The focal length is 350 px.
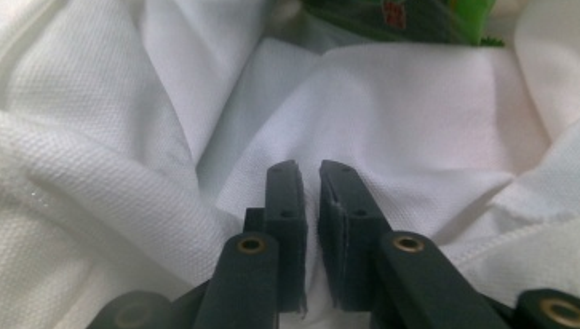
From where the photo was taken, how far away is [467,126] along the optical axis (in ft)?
0.410

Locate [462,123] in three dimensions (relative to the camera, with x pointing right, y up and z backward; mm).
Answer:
(61, 15, -126)

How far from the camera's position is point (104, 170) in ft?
0.237

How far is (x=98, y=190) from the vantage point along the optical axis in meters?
0.072

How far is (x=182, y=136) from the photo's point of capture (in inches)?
4.14

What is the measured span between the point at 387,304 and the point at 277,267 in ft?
0.084

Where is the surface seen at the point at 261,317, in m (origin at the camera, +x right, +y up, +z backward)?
(-0.004, -0.023, -0.052)

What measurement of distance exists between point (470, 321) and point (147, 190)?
0.217 feet

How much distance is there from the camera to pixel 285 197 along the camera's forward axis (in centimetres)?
8.5

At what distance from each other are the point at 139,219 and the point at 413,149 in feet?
0.282

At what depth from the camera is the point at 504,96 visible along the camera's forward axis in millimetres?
131

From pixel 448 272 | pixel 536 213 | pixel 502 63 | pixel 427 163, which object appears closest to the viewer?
pixel 448 272

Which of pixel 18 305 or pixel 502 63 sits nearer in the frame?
pixel 18 305

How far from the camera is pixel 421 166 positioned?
11.2 cm

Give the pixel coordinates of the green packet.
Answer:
(387, 2)

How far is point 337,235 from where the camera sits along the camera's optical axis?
0.259 feet

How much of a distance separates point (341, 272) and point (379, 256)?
1.1 centimetres

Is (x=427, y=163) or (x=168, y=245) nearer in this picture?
(x=168, y=245)
